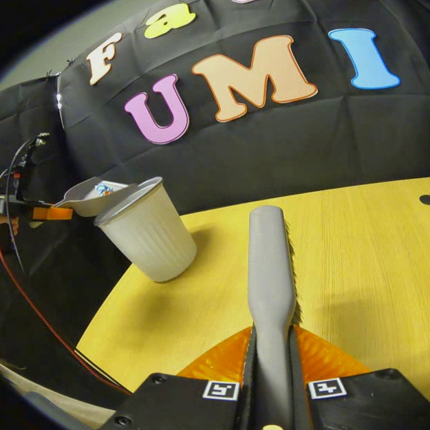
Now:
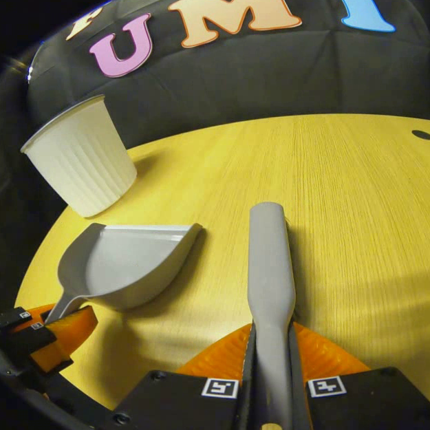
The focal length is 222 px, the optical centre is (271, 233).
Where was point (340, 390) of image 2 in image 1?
on the gripper
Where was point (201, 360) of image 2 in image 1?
on the gripper
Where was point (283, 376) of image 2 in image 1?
on the gripper
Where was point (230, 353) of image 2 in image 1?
on the gripper
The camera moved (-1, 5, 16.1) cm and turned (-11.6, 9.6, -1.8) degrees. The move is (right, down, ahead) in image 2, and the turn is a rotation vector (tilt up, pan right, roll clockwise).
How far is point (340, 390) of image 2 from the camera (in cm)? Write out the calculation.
Same point in image 1: it moves with the camera, so can't triangulate
Estimated depth ≈ 5.7 cm
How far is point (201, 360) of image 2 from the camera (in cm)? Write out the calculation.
Same point in image 1: it moves with the camera, so can't triangulate
Estimated depth ≈ 8.4 cm
